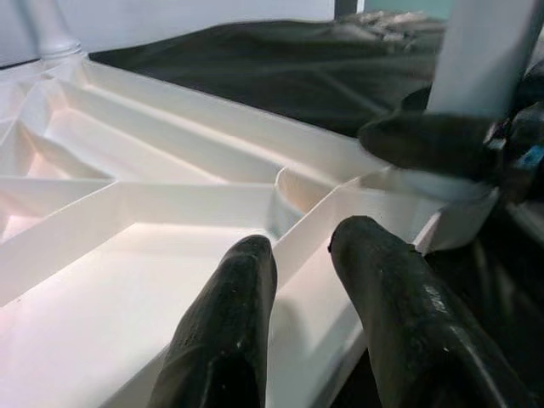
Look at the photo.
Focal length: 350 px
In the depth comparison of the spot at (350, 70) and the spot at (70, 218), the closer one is the spot at (70, 218).
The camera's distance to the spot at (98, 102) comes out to 296 millimetres.
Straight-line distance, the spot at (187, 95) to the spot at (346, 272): 206 millimetres.
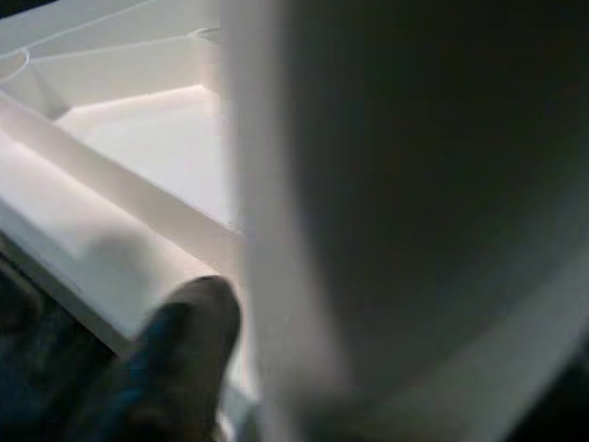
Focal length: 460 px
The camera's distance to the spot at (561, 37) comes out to 50 millimetres.
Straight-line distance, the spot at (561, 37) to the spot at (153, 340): 68 millimetres.
